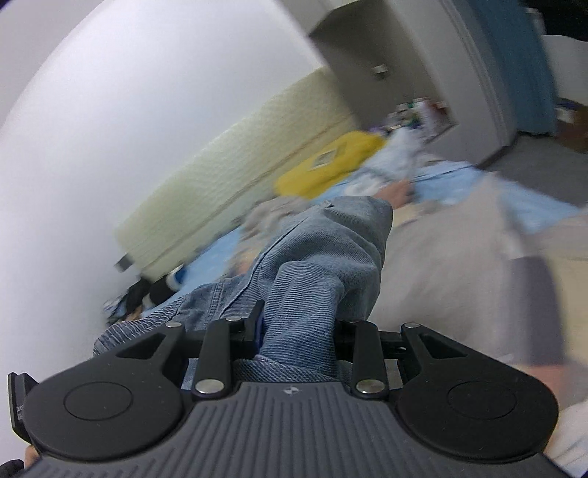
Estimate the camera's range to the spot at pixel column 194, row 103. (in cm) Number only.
147.6

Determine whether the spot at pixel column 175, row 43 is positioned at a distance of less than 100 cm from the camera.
nope

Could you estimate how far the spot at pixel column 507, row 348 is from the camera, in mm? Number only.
231

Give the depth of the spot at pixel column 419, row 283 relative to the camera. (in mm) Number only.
382

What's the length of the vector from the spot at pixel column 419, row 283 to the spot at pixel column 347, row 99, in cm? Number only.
148.7

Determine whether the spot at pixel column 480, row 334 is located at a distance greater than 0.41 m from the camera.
nope

